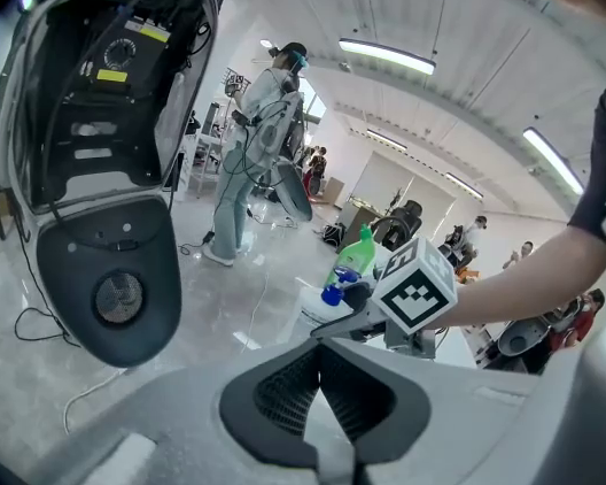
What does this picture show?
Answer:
A wide-angle view from a gripper in a bright, white workshop, with a cube bearing black-and-white markers, a green bottle, someone's bare forearm and several people working with equipment in the background.
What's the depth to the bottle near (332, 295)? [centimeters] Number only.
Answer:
25.5
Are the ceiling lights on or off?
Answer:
Switched on
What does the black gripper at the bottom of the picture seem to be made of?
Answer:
Its jaws look like they are made of black rubber or flexible plastic.
